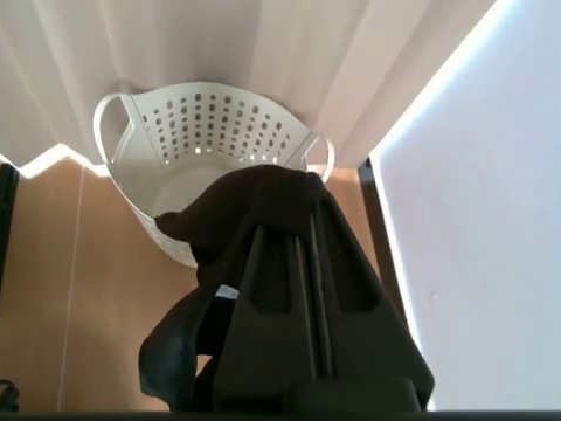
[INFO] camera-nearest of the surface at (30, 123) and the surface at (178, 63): the surface at (178, 63)
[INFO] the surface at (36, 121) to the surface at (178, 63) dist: 43.0 cm
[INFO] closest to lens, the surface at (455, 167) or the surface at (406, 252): the surface at (455, 167)
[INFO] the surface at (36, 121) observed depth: 93.3 cm
